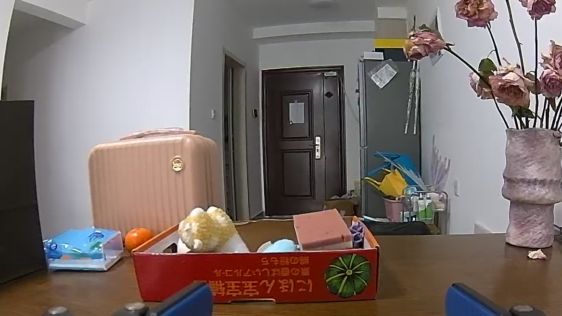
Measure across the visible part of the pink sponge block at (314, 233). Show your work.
Actual span ~ 7.7 cm
Opposite edges: (296, 236), (348, 228)
Span in pixels = sqrt((348 - 296)**2 + (236 - 228)**2) = 53 px
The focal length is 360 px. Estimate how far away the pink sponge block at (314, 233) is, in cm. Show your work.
Depth = focal length * actual span / span in pixels = 360 * 7.7 / 53 = 52.3 cm
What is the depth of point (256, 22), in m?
4.29
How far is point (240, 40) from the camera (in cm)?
406.6
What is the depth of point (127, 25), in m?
2.73
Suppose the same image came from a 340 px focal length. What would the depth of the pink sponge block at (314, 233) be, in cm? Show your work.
Depth = focal length * actual span / span in pixels = 340 * 7.7 / 53 = 49.4 cm
